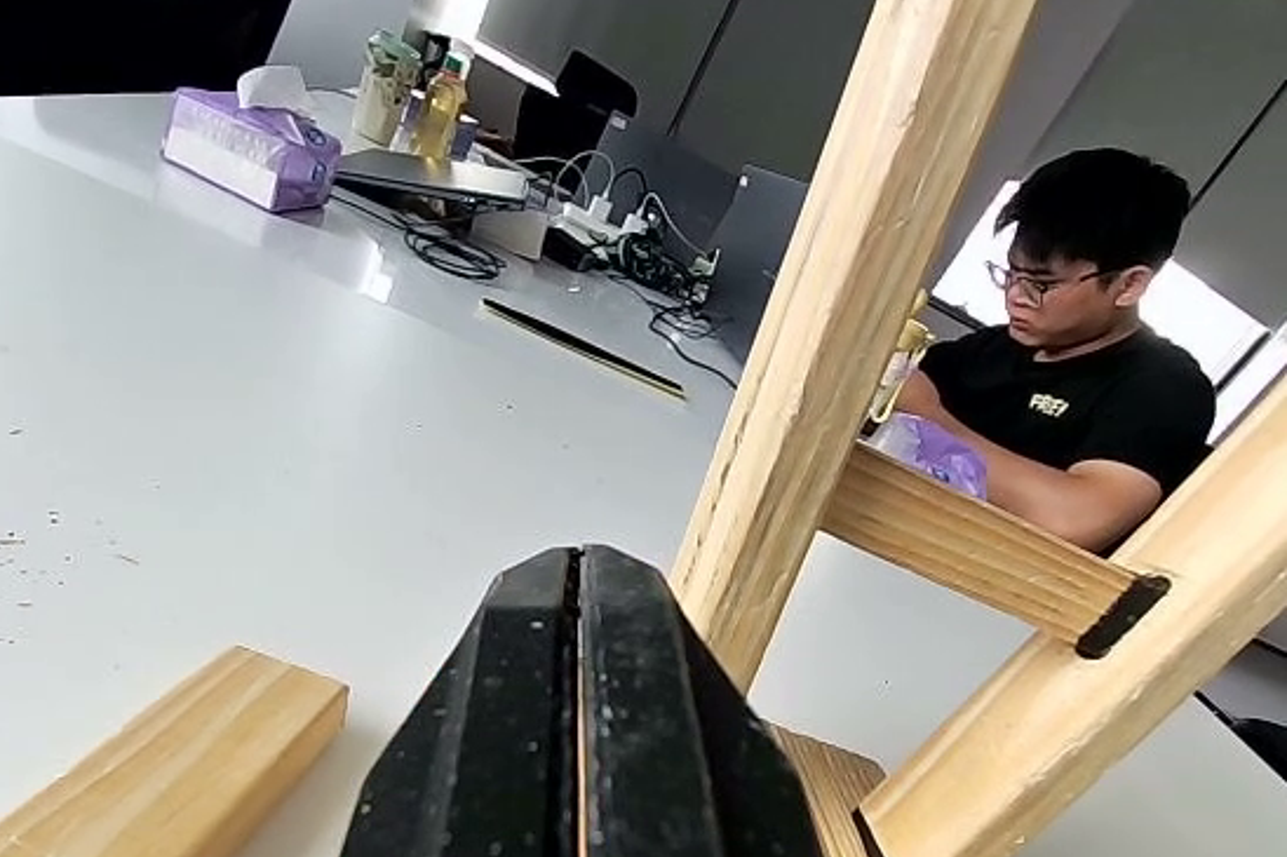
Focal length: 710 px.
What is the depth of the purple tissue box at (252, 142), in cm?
56.6
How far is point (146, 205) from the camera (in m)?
0.476
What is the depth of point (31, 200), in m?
0.402
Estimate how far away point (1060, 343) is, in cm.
103.9
